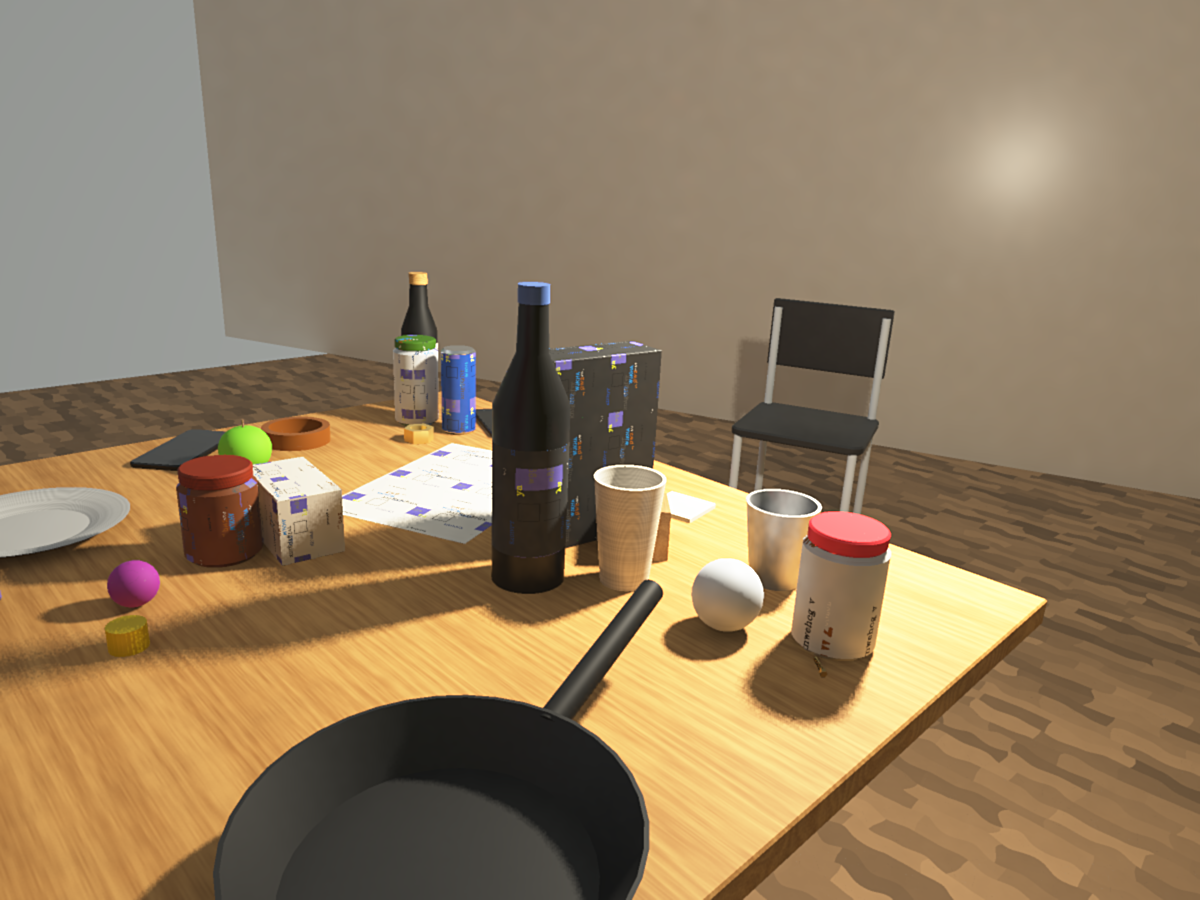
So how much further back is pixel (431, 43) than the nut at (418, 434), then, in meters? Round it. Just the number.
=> 3.49
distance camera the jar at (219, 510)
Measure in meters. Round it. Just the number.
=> 0.83
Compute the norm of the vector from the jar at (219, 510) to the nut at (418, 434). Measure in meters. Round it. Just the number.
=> 0.45
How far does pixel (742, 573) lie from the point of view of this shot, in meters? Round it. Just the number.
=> 0.76
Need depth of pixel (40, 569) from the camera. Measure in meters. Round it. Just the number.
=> 0.83
